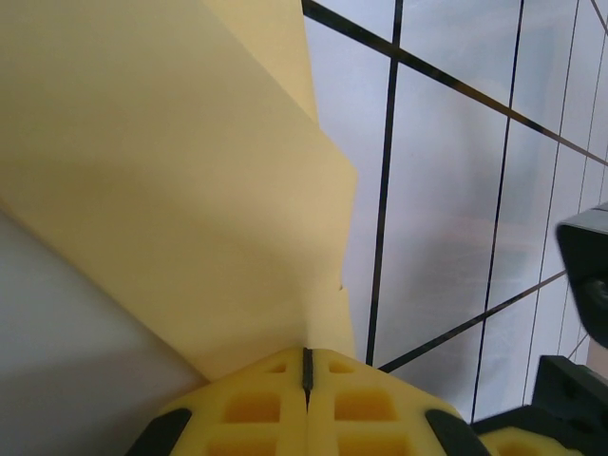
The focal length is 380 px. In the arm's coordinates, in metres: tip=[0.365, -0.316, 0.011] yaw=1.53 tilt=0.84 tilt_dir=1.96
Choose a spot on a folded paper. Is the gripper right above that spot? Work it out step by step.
Folded paper: at (172, 171)
Spot straight below the gripper: (299, 362)
Offset right in the picture ≈ -0.032 m
Offset up in the picture ≈ 0.048 m
Picture right, in the arm's axes = (cos(yaw), sin(yaw)) = (cos(1.53), sin(1.53)) = (0.041, 0.999)
Picture up, in the arm's axes = (-sin(yaw), cos(yaw)) = (-0.999, 0.041)
Move = offset right × picture right + offset up × picture up = -0.032 × (0.041, 0.999) + 0.048 × (-0.999, 0.041) = (-0.049, -0.030) m
New position = tip + move = (0.365, -0.316) + (-0.049, -0.030) = (0.316, -0.346) m
Distance to move = √((-0.049)² + (-0.030)²) = 0.057 m
Lined up (within 0.02 m)? 0.057 ≥ 0.02, so no
